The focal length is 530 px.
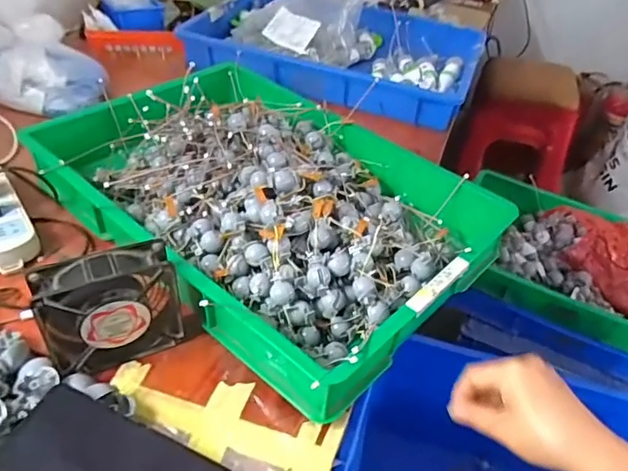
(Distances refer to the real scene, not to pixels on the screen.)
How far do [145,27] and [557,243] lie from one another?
1.059m

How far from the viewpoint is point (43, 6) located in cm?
130.1

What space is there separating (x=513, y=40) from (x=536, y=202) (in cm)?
102.6

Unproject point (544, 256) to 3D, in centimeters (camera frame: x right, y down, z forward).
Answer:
(54.0, 4.9, 120.6)

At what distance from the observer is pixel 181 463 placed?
0.451 meters

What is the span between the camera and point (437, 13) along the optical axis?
4.547 ft

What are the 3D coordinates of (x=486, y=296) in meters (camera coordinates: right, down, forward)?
(0.380, 0.133, 1.138)

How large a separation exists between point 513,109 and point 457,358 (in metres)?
1.058

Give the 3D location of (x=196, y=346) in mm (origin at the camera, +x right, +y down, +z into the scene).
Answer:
(-125, 119, 571)

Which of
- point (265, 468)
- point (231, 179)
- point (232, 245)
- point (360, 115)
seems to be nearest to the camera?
point (265, 468)

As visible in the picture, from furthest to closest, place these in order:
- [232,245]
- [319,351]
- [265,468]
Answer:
1. [232,245]
2. [319,351]
3. [265,468]

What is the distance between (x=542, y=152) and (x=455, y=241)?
4.187 feet

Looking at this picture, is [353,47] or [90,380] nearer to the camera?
[90,380]

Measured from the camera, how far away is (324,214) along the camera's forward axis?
0.607 meters

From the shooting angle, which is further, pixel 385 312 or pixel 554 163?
pixel 554 163

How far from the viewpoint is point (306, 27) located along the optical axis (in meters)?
1.096

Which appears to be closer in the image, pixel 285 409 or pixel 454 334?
pixel 285 409

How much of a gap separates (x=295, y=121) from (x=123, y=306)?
429 mm

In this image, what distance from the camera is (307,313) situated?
0.545 meters

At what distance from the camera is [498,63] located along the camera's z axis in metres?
1.998

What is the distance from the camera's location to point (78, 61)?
1.007 meters

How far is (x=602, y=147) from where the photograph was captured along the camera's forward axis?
2.223m

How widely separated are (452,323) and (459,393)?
755 mm
